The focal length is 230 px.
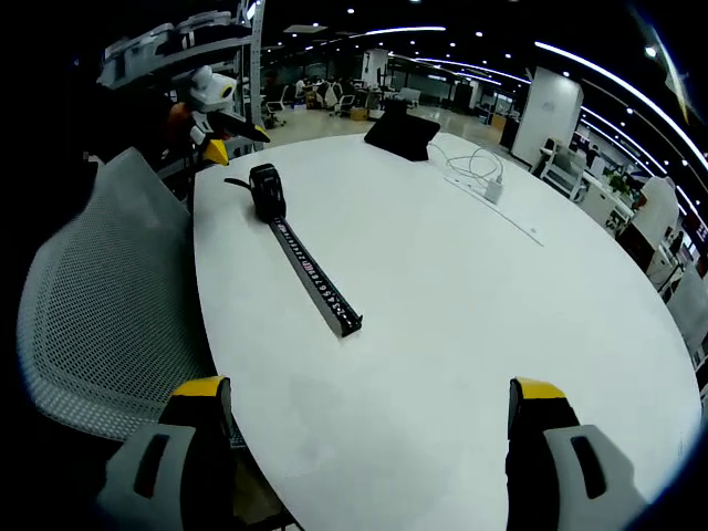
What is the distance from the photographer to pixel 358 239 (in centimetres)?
35.4

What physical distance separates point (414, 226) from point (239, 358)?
330 millimetres

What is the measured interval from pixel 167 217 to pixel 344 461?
44.7 cm

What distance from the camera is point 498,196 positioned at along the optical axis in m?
0.471

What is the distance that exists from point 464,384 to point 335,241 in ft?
0.846

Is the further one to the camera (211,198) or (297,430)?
(211,198)

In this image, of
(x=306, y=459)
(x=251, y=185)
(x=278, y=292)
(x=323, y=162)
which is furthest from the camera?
(x=323, y=162)

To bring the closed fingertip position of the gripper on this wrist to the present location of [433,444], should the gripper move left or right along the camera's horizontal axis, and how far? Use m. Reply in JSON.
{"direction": "right", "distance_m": 0.061}

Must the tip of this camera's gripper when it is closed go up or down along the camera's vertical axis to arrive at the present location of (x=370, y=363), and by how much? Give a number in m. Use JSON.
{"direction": "down", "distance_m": 0.031}

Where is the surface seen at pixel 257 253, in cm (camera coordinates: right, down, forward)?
(-15.4, -2.6, 31.7)

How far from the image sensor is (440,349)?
0.788ft

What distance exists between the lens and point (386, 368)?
0.222 metres

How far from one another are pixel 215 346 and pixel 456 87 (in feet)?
22.151

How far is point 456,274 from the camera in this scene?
0.320 m

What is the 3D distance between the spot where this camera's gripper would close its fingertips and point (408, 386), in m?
0.107

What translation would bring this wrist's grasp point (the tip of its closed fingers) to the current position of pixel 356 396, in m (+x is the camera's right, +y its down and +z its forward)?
(-0.010, 0.056, 0.075)

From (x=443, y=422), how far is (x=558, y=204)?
86.8 cm

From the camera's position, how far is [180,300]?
248mm

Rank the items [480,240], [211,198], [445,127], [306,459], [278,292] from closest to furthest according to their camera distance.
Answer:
[306,459] → [278,292] → [480,240] → [211,198] → [445,127]

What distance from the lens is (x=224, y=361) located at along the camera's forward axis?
206 mm

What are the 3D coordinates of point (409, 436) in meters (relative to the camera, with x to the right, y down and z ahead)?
(0.043, 0.151, 0.175)

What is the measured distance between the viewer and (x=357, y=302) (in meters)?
0.276

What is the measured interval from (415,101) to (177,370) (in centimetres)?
583.4

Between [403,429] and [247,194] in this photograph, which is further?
[247,194]

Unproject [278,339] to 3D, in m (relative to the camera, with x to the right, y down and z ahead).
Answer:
(-0.091, 0.072, 0.233)

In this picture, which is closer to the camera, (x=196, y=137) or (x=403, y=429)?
(x=403, y=429)

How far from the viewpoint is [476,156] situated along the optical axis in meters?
0.781
